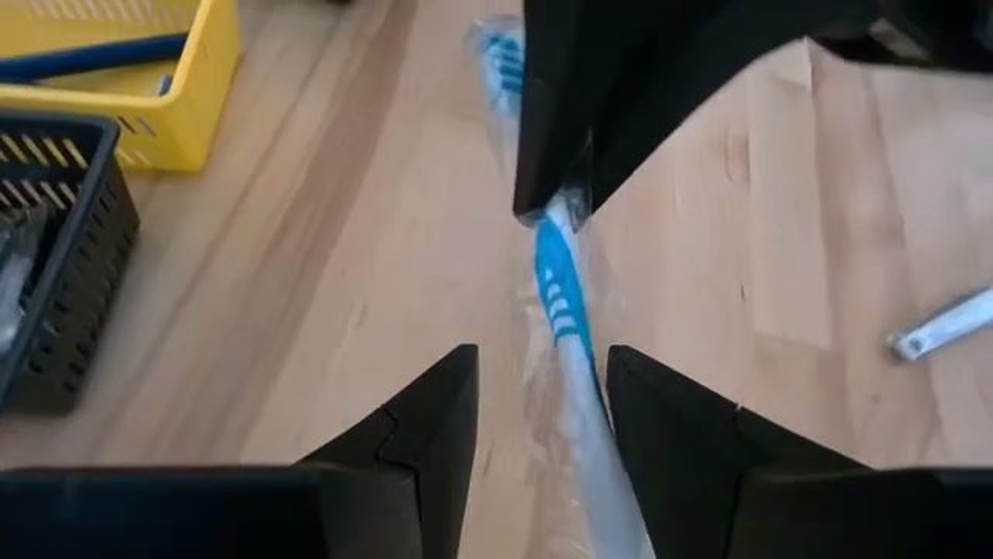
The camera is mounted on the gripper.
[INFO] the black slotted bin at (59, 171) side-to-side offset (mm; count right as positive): -185
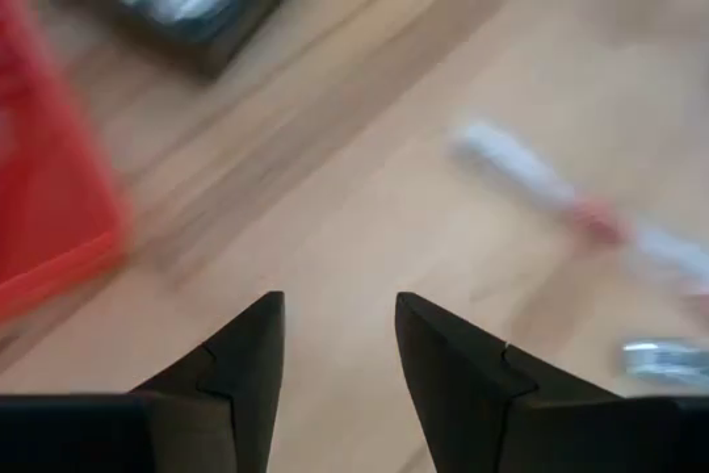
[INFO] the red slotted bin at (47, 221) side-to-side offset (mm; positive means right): -116
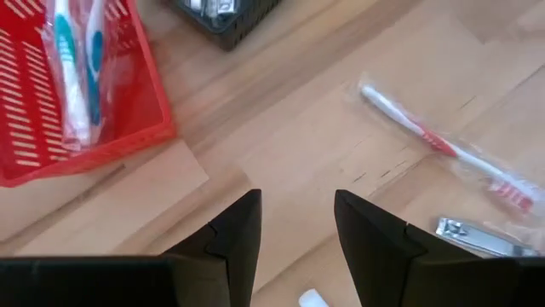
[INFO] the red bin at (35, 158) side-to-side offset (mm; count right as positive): -181
